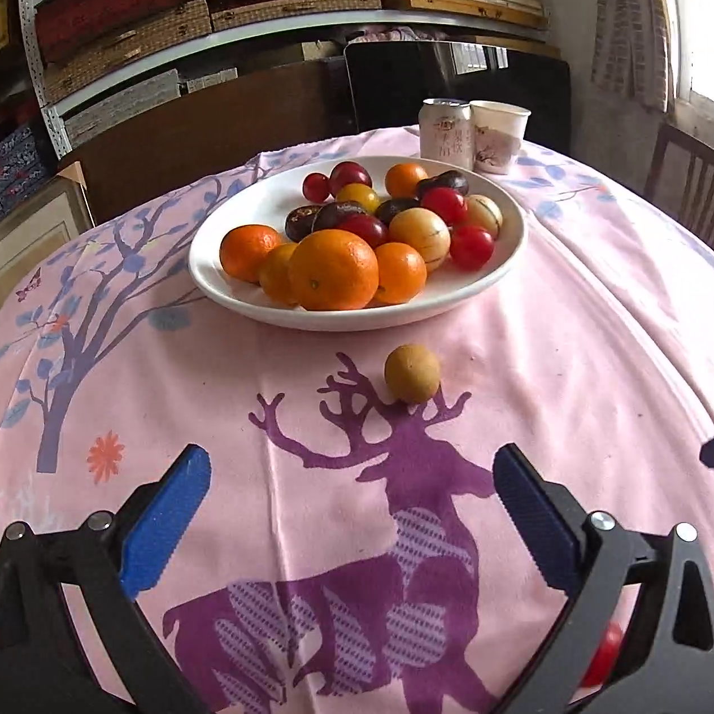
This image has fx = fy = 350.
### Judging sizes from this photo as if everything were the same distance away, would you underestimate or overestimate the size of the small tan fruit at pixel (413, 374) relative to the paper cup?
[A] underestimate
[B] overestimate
[B]

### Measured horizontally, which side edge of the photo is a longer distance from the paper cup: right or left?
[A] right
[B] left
[B]

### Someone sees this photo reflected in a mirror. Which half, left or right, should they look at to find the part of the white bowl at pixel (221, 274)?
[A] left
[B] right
[B]

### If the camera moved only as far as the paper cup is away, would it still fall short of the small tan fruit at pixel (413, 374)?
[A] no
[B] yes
[A]

